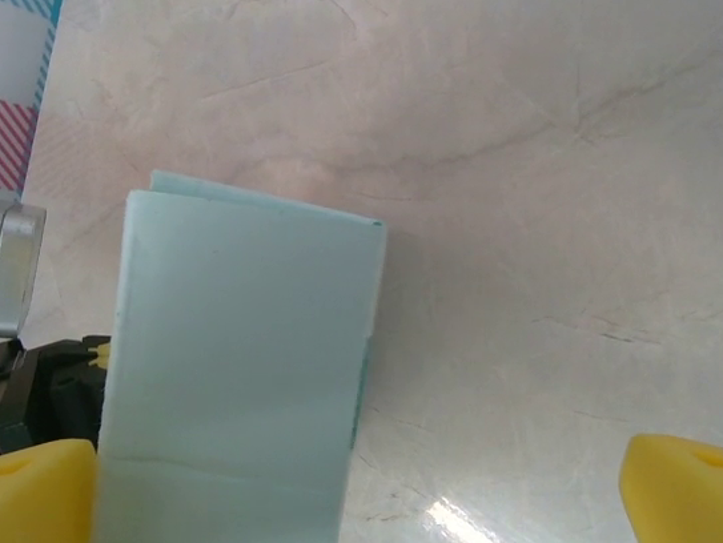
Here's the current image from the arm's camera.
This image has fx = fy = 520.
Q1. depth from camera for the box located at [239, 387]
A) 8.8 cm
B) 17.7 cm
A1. A

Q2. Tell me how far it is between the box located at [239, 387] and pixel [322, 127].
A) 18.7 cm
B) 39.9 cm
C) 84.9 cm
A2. A

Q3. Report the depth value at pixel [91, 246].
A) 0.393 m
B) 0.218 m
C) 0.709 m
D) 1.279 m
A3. A

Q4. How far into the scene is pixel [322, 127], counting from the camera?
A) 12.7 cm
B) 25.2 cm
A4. B

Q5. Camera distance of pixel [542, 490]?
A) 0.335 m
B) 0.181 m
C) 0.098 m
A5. B

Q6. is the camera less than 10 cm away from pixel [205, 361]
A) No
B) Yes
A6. B

